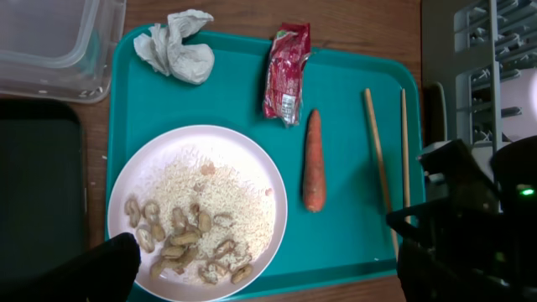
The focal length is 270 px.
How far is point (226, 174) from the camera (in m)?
0.314
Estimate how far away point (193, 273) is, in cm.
29.3
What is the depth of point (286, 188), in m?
0.344
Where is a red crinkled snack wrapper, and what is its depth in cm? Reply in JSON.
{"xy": [291, 44], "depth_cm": 33.5}
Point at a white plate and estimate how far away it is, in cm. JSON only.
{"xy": [221, 143], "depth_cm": 31.0}
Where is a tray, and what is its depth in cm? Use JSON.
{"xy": [336, 250], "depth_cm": 35.9}
